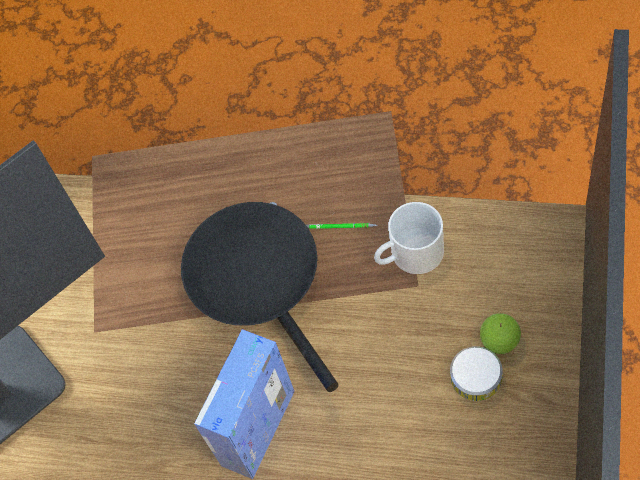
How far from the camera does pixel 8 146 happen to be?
316.2 centimetres

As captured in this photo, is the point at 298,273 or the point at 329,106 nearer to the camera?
the point at 298,273

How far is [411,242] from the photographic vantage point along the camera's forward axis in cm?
209.2

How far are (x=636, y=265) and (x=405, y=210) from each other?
967 millimetres

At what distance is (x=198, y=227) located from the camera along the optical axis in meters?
2.109

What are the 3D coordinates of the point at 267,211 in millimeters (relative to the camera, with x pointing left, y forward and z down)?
(93, 2122, -51)

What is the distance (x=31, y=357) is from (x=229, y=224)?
41.6 centimetres

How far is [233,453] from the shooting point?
1.822m

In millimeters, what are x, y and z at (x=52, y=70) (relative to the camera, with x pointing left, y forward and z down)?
(732, 3263, -464)

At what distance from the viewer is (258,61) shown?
10.486 ft

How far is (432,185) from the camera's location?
2.958 meters

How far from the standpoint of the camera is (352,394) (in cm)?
197.9

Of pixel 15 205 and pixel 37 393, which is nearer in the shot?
pixel 15 205

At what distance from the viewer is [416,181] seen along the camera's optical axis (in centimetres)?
296.8

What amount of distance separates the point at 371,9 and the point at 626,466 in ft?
4.574

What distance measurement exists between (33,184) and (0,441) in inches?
19.99

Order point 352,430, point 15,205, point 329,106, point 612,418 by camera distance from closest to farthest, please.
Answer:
point 612,418
point 15,205
point 352,430
point 329,106
